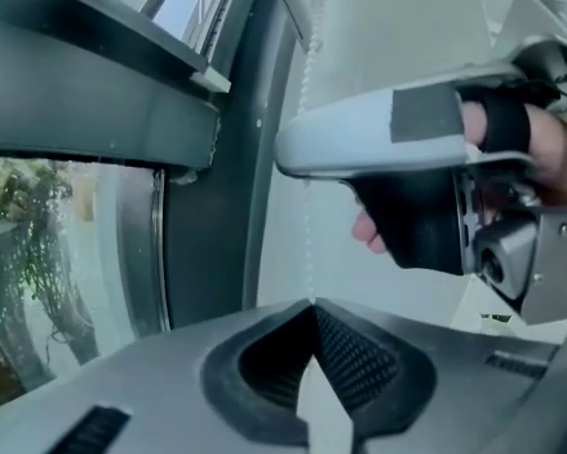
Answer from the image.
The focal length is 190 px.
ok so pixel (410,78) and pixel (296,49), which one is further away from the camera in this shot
pixel (296,49)
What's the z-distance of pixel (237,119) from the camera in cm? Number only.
17.2
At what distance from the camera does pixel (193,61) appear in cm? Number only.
11.4
